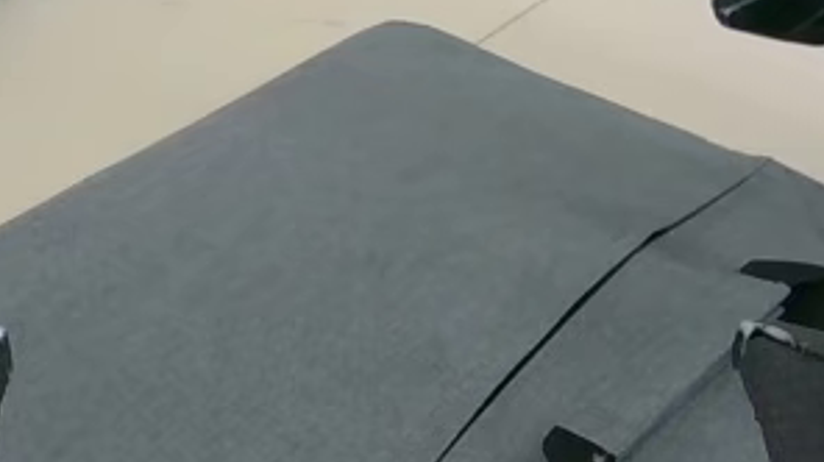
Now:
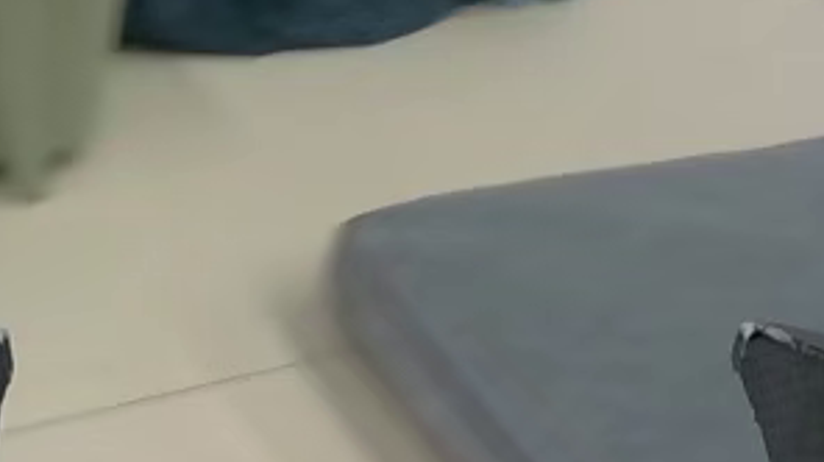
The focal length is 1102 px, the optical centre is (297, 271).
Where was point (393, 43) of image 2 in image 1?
out of view
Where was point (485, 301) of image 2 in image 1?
out of view
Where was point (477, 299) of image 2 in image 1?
out of view
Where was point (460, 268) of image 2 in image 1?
out of view
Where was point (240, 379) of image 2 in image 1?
out of view
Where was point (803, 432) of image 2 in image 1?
on the gripper
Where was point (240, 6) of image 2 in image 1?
out of view
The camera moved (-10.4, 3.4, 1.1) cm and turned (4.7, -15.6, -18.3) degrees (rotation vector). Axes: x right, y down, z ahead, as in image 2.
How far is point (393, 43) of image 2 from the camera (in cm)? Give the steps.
Match in image 1: out of view, so can't triangulate
Depth ≈ 57.2 cm
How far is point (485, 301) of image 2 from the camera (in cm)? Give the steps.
Match in image 1: out of view, so can't triangulate
Depth ≈ 33.3 cm
